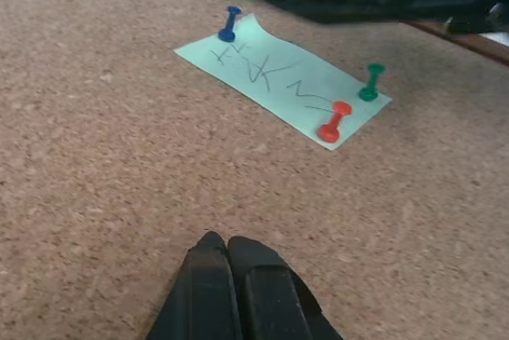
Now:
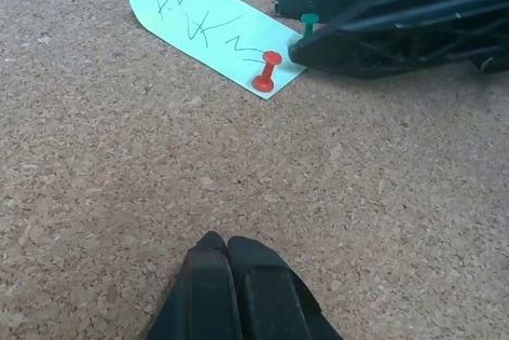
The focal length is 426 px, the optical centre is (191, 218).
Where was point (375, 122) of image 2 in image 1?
[445, 179]
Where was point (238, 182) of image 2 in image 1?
[310, 239]
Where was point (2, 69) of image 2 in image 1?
[66, 106]
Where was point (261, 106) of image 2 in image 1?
[327, 157]
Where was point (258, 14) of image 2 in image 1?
[317, 60]
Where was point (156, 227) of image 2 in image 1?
hidden
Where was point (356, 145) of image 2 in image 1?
[428, 203]
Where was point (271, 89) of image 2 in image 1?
[336, 139]
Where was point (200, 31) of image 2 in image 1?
[261, 74]
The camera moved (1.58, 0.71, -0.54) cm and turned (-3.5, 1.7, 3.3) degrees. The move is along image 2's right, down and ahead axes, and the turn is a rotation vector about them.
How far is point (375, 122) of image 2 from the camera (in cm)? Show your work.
In image 1: (445, 179)
Lens distortion: small
Without the rotation = (445, 179) rotated by (3.5, -1.7, -3.3) degrees = (427, 139)
Disparity in x = 427 - 375 = 52 px
Pixels from centre = 427 - 191 = 236 px
Depth = (focal length × move right - pixels from centre × move ahead) / disparity = (426 × 1.58 - 236 × (-0.54)) / 52 = (673.08 - (-127.44)) / 52 = 800.52 / 52 = 15.4 cm
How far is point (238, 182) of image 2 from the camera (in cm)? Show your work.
In image 1: (310, 239)
Lens distortion: small
Without the rotation = (310, 239) rotated by (3.5, -1.7, -3.3) degrees = (297, 206)
Disparity in x = 297 - 238 = 59 px
Pixels from centre = 297 - 191 = 106 px
Depth = (focal length × move right - pixels from centre × move ahead) / disparity = (426 × 1.58 - 106 × (-0.54)) / 59 = (673.08 - (-57.24)) / 59 = 730.32 / 59 = 12.4 cm
